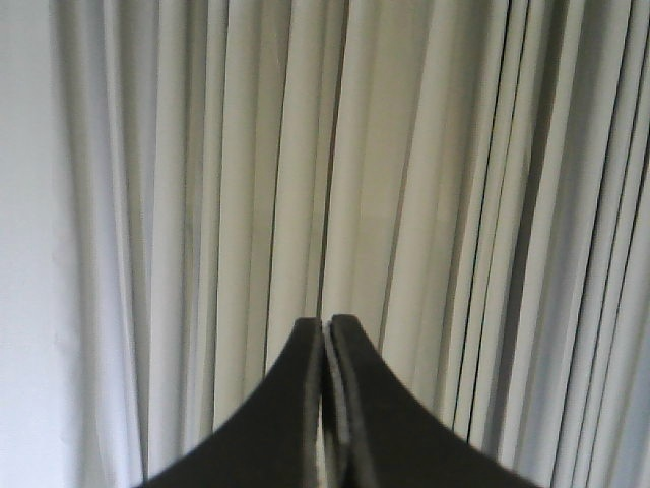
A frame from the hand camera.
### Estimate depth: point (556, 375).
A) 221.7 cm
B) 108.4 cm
B) 108.4 cm

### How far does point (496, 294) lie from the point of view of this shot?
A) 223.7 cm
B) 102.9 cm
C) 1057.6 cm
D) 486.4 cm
B) 102.9 cm

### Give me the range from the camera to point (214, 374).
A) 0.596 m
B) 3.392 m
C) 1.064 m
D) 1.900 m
C) 1.064 m

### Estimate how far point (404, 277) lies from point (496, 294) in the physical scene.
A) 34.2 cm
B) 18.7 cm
B) 18.7 cm

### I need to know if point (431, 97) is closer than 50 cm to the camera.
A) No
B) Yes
A) No

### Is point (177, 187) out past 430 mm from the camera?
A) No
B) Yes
B) Yes

